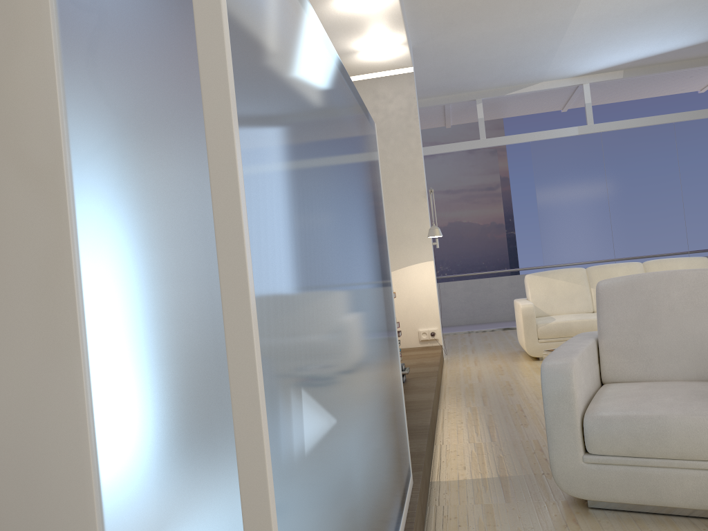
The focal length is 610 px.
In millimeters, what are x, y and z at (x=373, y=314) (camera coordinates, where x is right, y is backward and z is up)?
(57, -1770, -141)

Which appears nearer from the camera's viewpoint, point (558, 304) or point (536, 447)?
point (536, 447)

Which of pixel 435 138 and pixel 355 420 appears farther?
pixel 435 138

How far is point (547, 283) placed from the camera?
21.5 ft

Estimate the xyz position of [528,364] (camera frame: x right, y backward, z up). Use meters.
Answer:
(1.65, -5.81, -0.94)

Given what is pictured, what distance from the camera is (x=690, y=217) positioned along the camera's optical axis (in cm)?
871

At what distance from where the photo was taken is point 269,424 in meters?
0.75

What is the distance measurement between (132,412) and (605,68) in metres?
9.25

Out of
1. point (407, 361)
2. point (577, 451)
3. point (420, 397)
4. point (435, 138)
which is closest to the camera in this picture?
point (577, 451)

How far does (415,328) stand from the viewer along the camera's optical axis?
6728 mm

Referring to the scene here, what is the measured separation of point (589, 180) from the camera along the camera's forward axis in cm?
893

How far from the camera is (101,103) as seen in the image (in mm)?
765

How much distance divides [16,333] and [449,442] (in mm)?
2981

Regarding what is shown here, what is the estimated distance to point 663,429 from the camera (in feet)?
7.17

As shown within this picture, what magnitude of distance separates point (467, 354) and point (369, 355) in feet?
18.1

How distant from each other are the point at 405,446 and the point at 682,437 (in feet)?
3.18

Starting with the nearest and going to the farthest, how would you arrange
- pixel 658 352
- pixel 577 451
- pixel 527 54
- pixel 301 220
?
pixel 301 220 → pixel 577 451 → pixel 658 352 → pixel 527 54

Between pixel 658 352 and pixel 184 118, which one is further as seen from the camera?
pixel 658 352

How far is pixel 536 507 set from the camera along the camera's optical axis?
2410mm

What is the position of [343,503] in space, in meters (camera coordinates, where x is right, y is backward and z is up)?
(-0.02, -1.12, -0.43)

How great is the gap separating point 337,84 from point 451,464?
2.15m

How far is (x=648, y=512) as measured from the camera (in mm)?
2261

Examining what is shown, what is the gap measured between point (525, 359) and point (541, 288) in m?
0.84
